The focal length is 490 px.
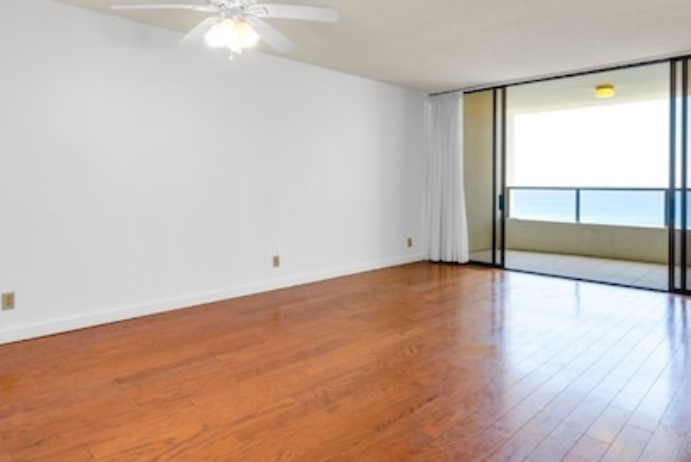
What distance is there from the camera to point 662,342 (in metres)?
3.41

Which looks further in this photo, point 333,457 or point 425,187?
point 425,187

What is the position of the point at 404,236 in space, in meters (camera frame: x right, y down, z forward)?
(0.79, 0.06, 6.64)

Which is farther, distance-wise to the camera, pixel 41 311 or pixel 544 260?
pixel 544 260

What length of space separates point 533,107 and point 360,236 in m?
3.98

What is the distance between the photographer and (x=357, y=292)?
491 centimetres

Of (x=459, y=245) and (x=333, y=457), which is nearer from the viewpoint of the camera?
(x=333, y=457)

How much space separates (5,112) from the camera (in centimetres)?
324

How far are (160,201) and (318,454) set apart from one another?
2.73 meters

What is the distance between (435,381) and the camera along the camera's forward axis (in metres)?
2.79

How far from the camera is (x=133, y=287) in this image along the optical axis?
398 centimetres

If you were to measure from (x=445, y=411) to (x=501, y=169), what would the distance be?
4.46m

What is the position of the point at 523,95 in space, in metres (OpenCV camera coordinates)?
(2.55, -1.95, 6.92)

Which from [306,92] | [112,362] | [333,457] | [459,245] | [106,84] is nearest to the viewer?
[333,457]

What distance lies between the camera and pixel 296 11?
2.65 metres

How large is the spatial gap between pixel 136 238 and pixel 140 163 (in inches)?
23.7

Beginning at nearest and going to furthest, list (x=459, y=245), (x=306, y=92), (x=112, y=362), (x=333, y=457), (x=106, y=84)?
(x=333, y=457) → (x=112, y=362) → (x=106, y=84) → (x=306, y=92) → (x=459, y=245)

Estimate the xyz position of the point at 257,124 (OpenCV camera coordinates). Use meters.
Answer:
(-0.86, -1.05, 4.73)

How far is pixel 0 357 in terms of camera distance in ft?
10.2

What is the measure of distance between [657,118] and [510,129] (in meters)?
2.15

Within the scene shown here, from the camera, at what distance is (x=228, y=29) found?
2807mm

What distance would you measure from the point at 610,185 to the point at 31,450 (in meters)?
7.45

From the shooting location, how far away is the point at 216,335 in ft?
11.8
